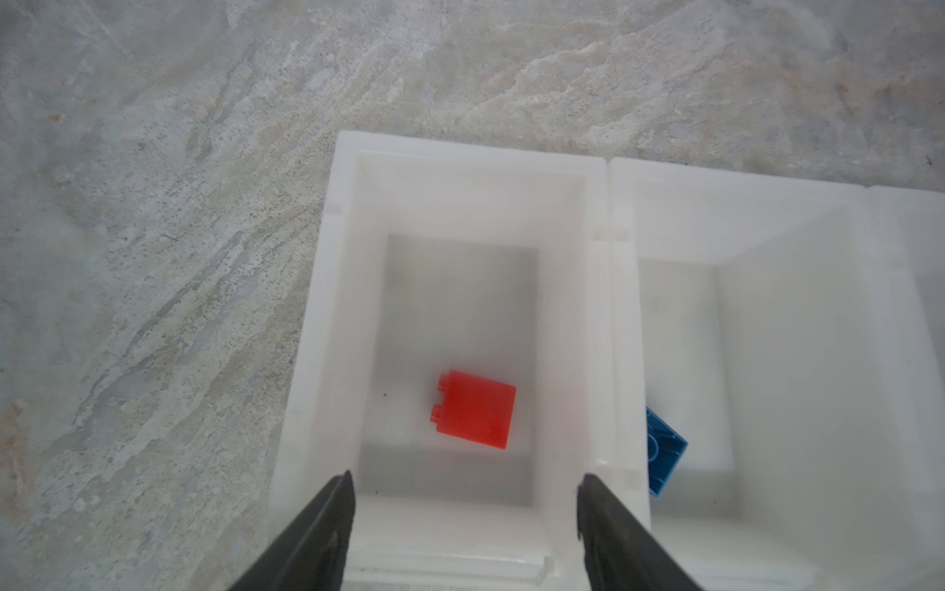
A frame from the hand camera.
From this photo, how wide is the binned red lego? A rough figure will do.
About 38 millimeters

